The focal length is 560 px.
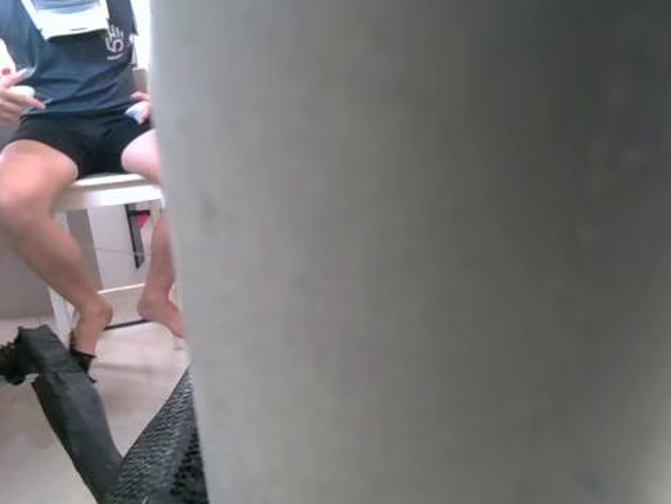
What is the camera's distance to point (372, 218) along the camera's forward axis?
4.6 centimetres

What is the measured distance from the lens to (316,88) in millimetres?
44

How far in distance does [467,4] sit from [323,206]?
0.019 meters

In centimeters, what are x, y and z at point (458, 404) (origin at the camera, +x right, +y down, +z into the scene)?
(1.1, 1.4, 5.0)

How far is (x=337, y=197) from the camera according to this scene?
4.6 cm

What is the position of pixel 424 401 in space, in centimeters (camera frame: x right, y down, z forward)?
(0.8, 1.4, 5.1)

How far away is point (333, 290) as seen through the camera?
0.049 m

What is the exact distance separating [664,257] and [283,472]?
41mm

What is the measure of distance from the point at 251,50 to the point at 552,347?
0.035 metres

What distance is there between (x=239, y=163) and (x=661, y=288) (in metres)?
0.037

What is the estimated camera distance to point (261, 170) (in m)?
0.048

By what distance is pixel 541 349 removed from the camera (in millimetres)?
48

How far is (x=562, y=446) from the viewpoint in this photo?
5.2 centimetres

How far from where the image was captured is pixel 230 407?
59mm

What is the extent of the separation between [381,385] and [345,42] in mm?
29

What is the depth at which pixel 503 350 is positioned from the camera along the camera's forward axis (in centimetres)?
4.8

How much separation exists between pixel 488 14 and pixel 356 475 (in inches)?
1.69

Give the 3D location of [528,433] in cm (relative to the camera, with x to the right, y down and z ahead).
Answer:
(1.8, 1.7, 5.1)
